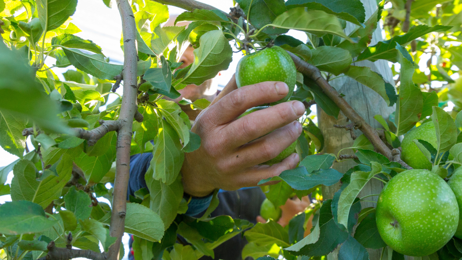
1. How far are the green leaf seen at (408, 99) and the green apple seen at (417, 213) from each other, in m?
0.144
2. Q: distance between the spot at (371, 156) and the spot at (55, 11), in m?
0.311
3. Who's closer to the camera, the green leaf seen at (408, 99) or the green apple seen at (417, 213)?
green apple
